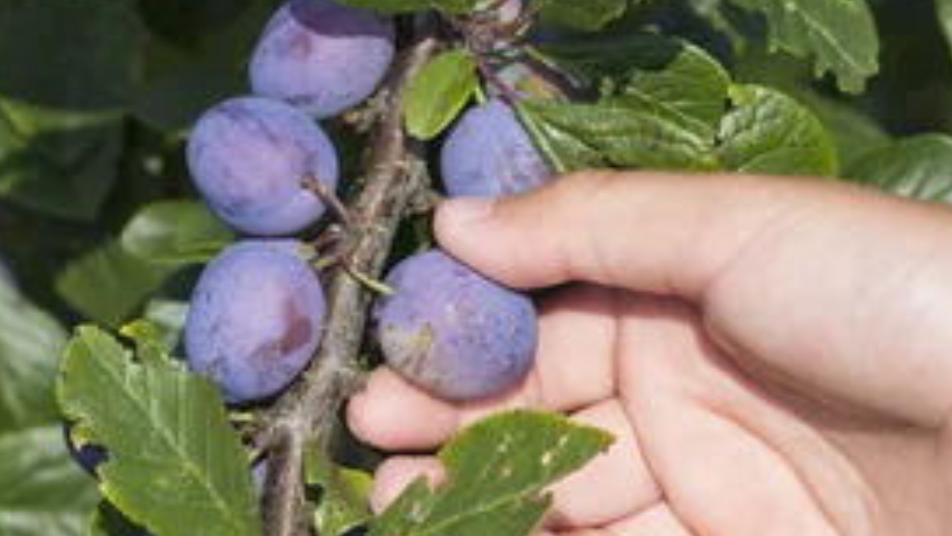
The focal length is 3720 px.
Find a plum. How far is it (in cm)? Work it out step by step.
Location: (253, 320)
Edges: (229, 401), (281, 243)
Apparent span = √((281 - 229)² + (401 - 243)²) = 166 px
Real span ≈ 3.1 cm
Depth = focal length × real span / apparent span = 3720 × 3.1 / 166 = 69.5 cm
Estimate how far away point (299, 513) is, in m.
0.69
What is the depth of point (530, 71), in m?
0.71
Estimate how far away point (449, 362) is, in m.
0.70
